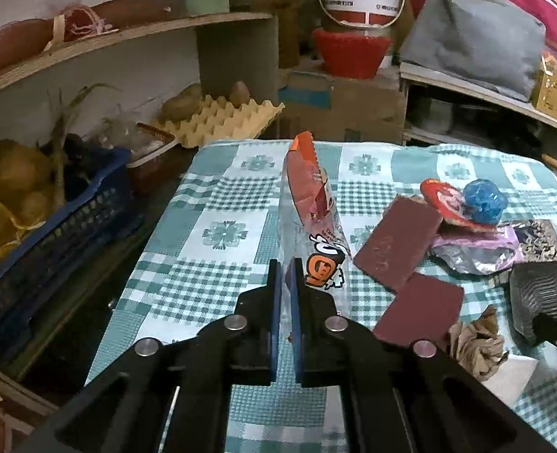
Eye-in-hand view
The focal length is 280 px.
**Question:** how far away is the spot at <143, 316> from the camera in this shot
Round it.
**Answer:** 23 centimetres.

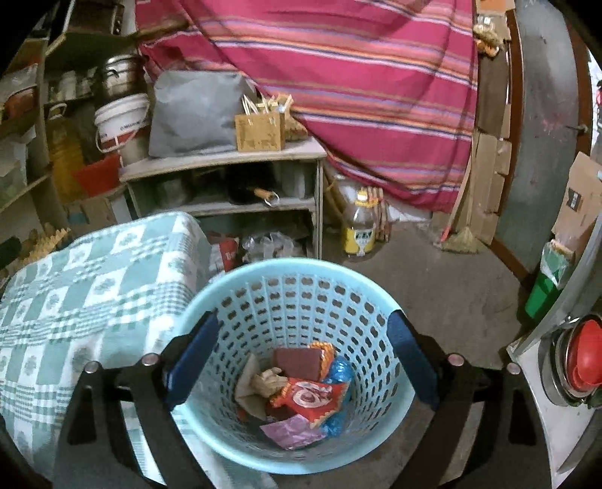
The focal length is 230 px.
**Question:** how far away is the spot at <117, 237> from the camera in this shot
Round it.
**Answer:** 41 centimetres.

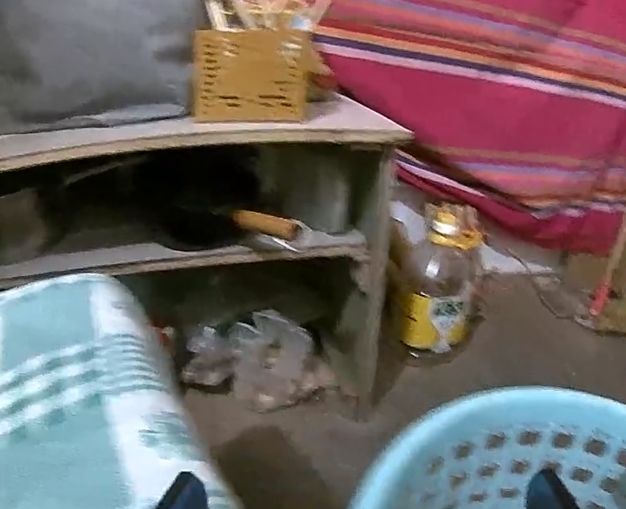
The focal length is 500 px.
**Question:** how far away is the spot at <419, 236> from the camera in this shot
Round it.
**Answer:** 115 centimetres.

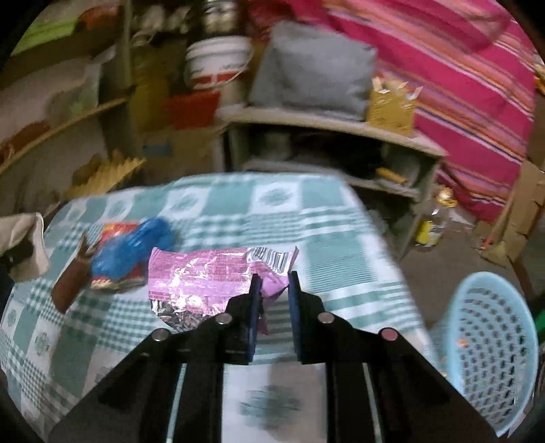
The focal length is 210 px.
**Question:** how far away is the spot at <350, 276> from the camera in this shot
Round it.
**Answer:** 22 centimetres.

